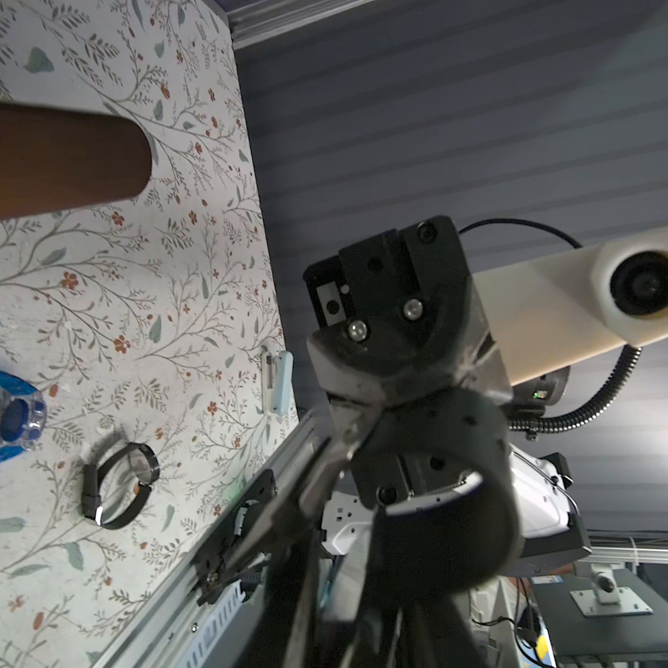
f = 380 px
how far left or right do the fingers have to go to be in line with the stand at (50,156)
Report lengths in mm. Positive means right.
-148
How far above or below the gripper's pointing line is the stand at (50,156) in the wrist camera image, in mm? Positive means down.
-78
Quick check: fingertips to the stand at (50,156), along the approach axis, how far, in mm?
138
